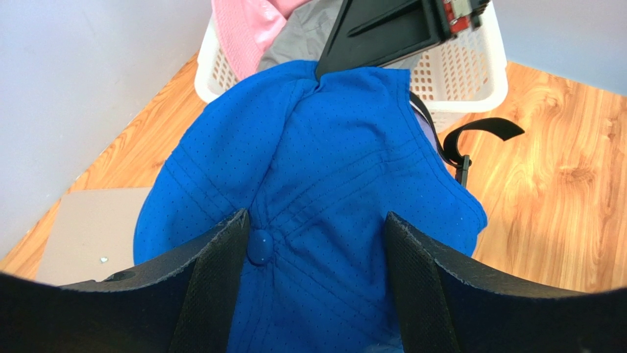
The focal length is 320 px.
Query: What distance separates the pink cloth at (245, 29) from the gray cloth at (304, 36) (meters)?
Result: 0.083
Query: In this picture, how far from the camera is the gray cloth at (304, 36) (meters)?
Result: 0.454
